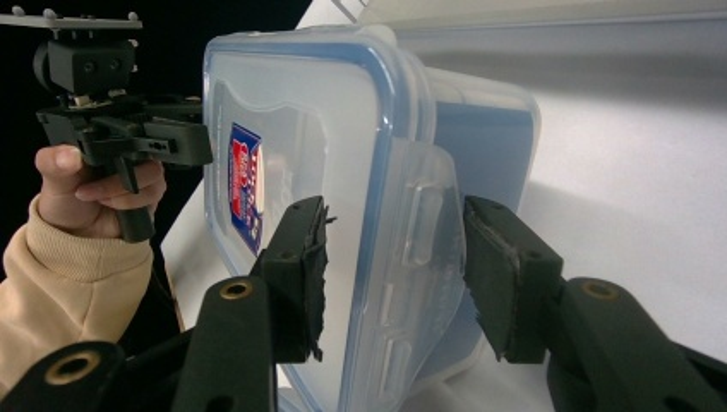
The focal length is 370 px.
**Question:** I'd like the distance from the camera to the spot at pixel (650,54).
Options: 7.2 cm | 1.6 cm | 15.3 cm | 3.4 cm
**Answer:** 15.3 cm

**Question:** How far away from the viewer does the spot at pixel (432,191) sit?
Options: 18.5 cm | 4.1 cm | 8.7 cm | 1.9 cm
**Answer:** 8.7 cm

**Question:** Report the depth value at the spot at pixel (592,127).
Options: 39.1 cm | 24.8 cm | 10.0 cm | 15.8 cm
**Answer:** 15.8 cm

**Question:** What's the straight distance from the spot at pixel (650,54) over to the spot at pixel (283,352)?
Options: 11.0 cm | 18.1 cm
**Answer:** 18.1 cm

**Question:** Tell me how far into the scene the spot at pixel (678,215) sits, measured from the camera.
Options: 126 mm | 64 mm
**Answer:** 126 mm

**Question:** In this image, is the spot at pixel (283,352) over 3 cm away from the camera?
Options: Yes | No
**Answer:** Yes

